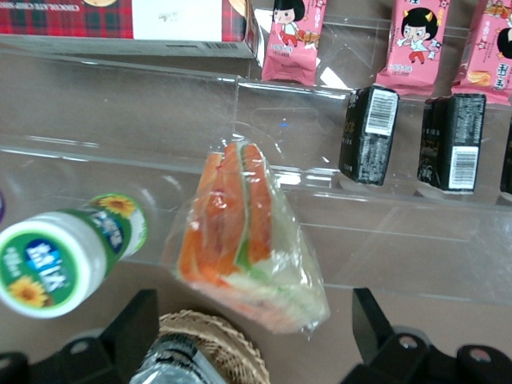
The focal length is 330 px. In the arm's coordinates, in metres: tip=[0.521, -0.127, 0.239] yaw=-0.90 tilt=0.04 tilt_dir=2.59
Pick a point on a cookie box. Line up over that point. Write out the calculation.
Cookie box: at (90, 20)
Going straight down, the gripper lands at: (258, 289)
Gap right in the image ≈ -0.146 m
Gap up in the image ≈ 0.168 m
Image right, in the arm's axes = (cos(yaw), sin(yaw)) = (cos(-0.90), sin(-0.90)) = (0.622, -0.783)
Image up, in the arm's axes = (-sin(yaw), cos(yaw)) = (0.783, 0.622)
Move = gap right × image right + gap up × image up = -0.146 × (0.622, -0.783) + 0.168 × (0.783, 0.622) = (0.041, 0.219) m
New position = tip + move = (0.521, -0.127) + (0.041, 0.219) = (0.562, 0.092) m
Length of the move = √(0.041² + 0.219²) = 0.223 m
Already lined up (within 0.02 m)? 0.223 ≥ 0.02, so no
